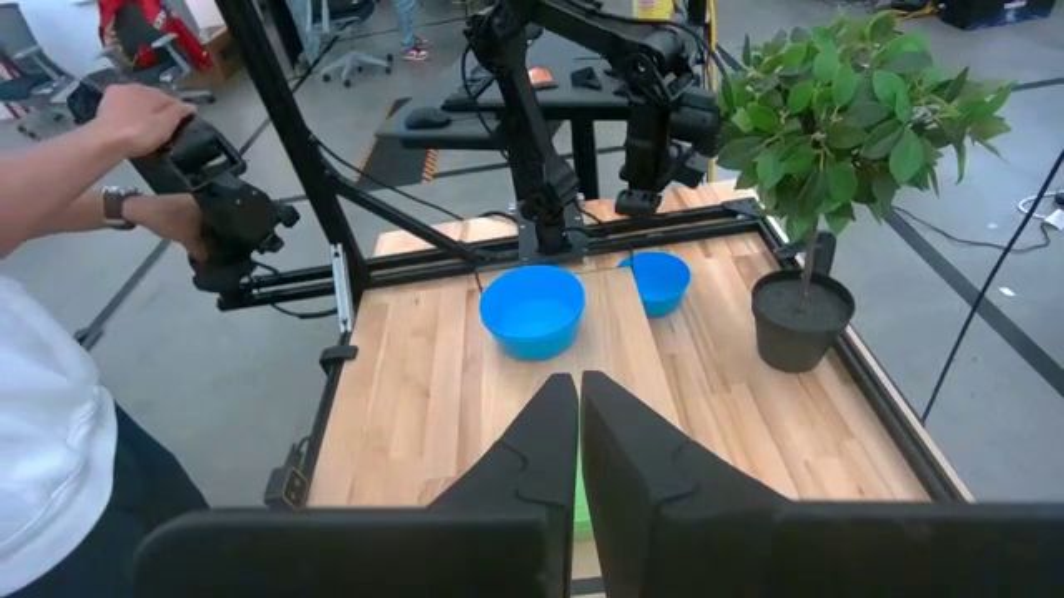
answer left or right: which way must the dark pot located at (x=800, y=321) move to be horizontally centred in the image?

left

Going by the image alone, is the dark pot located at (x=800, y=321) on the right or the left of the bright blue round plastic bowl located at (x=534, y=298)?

right

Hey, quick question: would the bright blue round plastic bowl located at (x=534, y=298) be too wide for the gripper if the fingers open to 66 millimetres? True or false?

True

